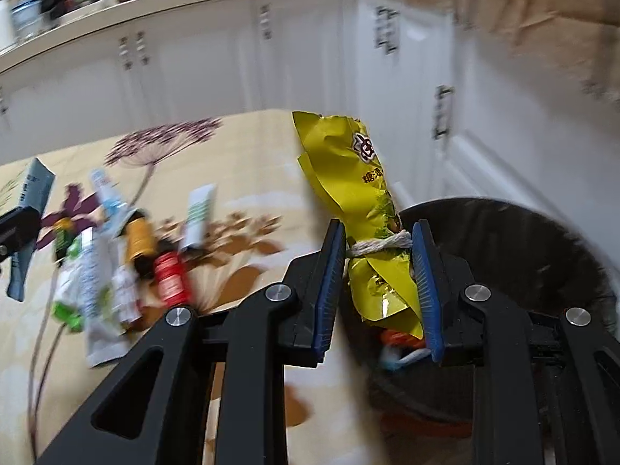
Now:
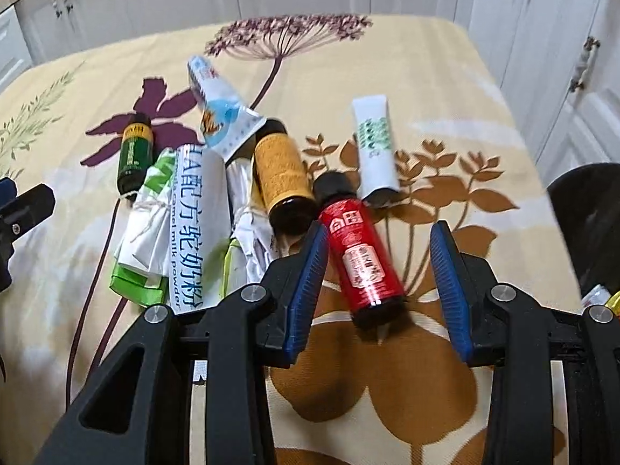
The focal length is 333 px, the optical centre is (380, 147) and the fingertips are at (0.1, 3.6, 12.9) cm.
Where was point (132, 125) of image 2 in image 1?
[60, 219]
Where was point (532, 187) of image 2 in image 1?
[300, 235]
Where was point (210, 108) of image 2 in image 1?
[104, 206]
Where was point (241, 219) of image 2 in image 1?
[117, 271]
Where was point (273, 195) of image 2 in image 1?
[132, 255]
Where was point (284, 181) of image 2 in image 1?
[137, 246]
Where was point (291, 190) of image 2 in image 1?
[140, 251]
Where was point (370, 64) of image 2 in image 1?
[211, 160]
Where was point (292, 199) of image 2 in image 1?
[140, 255]
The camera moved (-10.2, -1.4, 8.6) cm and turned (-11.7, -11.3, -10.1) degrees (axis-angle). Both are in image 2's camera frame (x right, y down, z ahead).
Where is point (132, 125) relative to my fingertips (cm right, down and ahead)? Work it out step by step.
Match in image 1: (60, 219)
Lens distortion: too large to triangulate
Depth ≈ 17.8 cm
Right of the camera ≈ -16.8 cm
Down from the camera ≈ -1.5 cm
Offset = (right, down, depth) - fingertips = (-16.8, -1.5, 17.8) - (0.1, 3.6, 12.9) = (-16.9, -5.1, 4.9) cm
If I closed now, would that point be between the fingertips? no
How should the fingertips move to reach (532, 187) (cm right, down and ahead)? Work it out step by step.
Match in image 1: (300, 235)
Lens distortion: too large to triangulate
Depth ≈ 17.2 cm
Right of the camera ≈ 8.5 cm
Down from the camera ≈ 2.2 cm
Offset = (right, down, depth) - fingertips = (8.5, 2.2, 17.2) - (0.1, 3.6, 12.9) = (8.4, -1.4, 4.3) cm
If I closed now, would that point be between the fingertips? no
